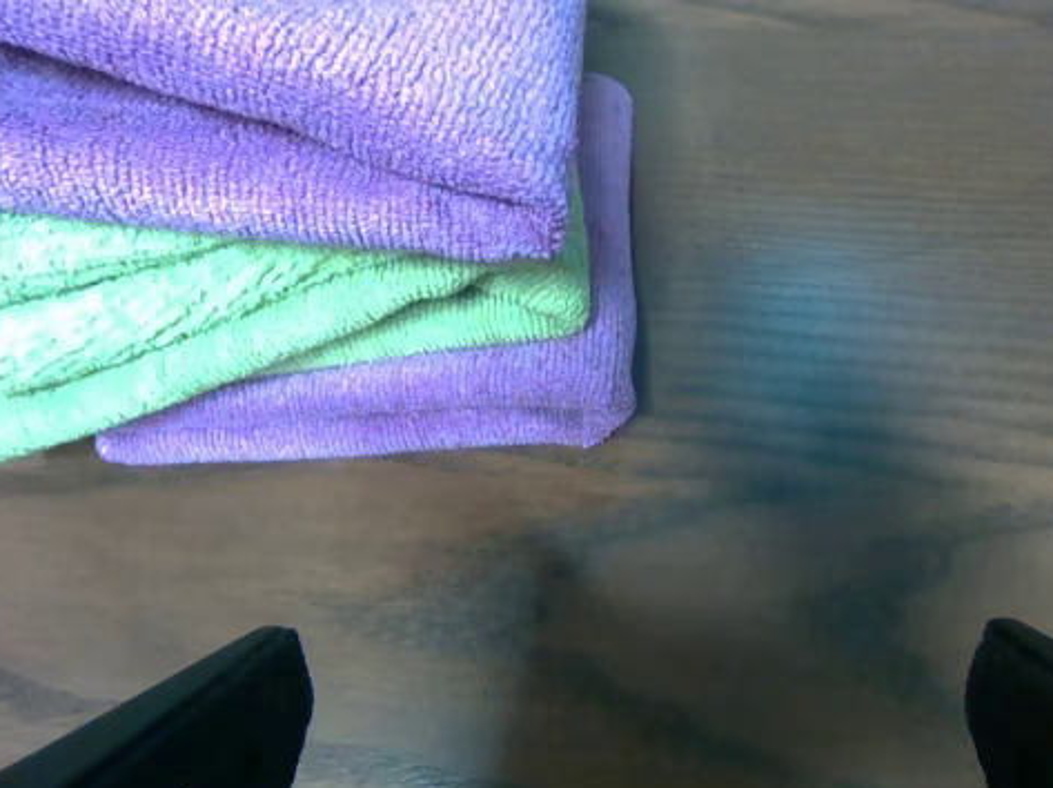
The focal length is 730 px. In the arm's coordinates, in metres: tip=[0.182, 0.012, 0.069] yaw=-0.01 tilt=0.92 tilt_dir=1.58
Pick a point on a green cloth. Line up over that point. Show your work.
Green cloth: at (96, 319)
Where the gripper would land: (627, 703)
Offset right in the image ≈ -0.112 m
Offset up in the image ≈ 0.070 m
Image right, in the arm's axes = (cos(yaw), sin(yaw)) = (cos(-0.01), sin(-0.01)) = (1.000, -0.010)
Image up, in the arm's axes = (-sin(yaw), cos(yaw)) = (0.010, 1.000)
Move = offset right × image right + offset up × image up = -0.112 × (1.000, -0.010) + 0.070 × (0.010, 1.000) = (-0.111, 0.071) m
Target = tip + move = (0.182, 0.012) + (-0.111, 0.071) = (0.071, 0.083) m
Distance to move = √((-0.111)² + 0.071²) = 0.132 m
Lined up already (within 0.02 m)? 0.132 ≥ 0.02, so no
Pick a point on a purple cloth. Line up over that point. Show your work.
Purple cloth: at (537, 392)
Where the gripper would land: (627, 703)
Offset right in the image ≈ -0.023 m
Offset up in the image ≈ 0.069 m
Image right, in the arm's axes = (cos(yaw), sin(yaw)) = (cos(-0.01), sin(-0.01)) = (1.000, -0.010)
Image up, in the arm's axes = (-sin(yaw), cos(yaw)) = (0.010, 1.000)
Move = offset right × image right + offset up × image up = -0.023 × (1.000, -0.010) + 0.069 × (0.010, 1.000) = (-0.022, 0.069) m
Target = tip + move = (0.182, 0.012) + (-0.022, 0.069) = (0.160, 0.081) m
Distance to move = √((-0.022)² + 0.069²) = 0.072 m
Lined up already (within 0.02 m)? 0.072 ≥ 0.02, so no
